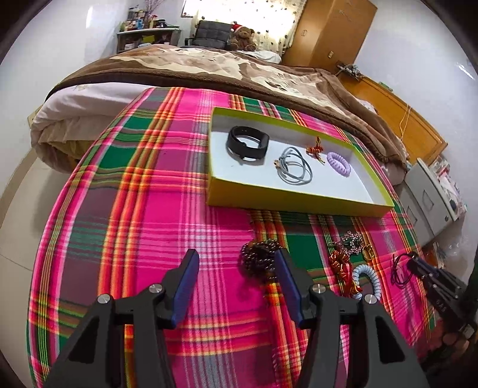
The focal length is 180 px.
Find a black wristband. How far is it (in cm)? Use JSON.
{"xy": [236, 146], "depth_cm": 21.0}
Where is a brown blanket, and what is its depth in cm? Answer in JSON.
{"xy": [314, 92], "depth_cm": 104.2}
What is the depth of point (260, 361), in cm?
9.6
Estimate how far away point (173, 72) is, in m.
0.41
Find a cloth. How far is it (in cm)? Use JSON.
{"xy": [130, 210], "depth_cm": 14.1}
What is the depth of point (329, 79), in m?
1.27
